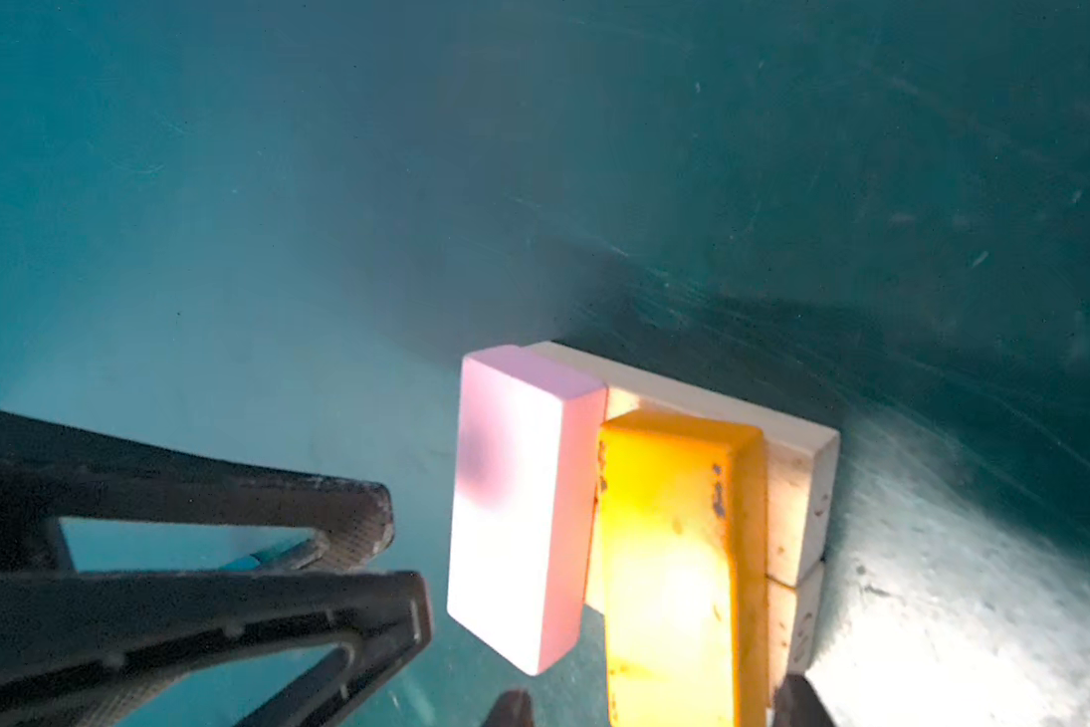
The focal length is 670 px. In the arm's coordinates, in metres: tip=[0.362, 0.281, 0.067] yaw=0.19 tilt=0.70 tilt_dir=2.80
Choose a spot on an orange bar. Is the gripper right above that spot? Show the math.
Orange bar: at (684, 471)
Spot straight below the gripper: (710, 640)
Error right in the picture ≈ -0.004 m
Error up in the picture ≈ 0.027 m
Picture right, in the arm's axes = (cos(yaw), sin(yaw)) = (cos(0.19), sin(0.19)) = (0.982, 0.189)
Picture up, in the arm's axes = (-sin(yaw), cos(yaw)) = (-0.189, 0.982)
Move = error right × picture right + error up × picture up = -0.004 × (0.982, 0.189) + 0.027 × (-0.189, 0.982) = (-0.009, 0.026) m
New position = tip + move = (0.362, 0.281) + (-0.009, 0.026) = (0.353, 0.307) m
Length of the move = √((-0.009)² + 0.026²) = 0.028 m
Lined up (within 0.02 m)? 0.028 ≥ 0.02, so no
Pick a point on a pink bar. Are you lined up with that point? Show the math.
Pink bar: at (532, 404)
Spot straight below the gripper: (710, 640)
Error right in the picture ≈ -0.039 m
Error up in the picture ≈ 0.033 m
Picture right, in the arm's axes = (cos(yaw), sin(yaw)) = (cos(0.19), sin(0.19)) = (0.982, 0.189)
Picture up, in the arm's axes = (-sin(yaw), cos(yaw)) = (-0.189, 0.982)
Move = error right × picture right + error up × picture up = -0.039 × (0.982, 0.189) + 0.033 × (-0.189, 0.982) = (-0.045, 0.025) m
New position = tip + move = (0.362, 0.281) + (-0.045, 0.025) = (0.317, 0.306) m
Length of the move = √((-0.045)² + 0.025²) = 0.051 m
Lined up (within 0.02 m)? 0.051 ≥ 0.02, so no
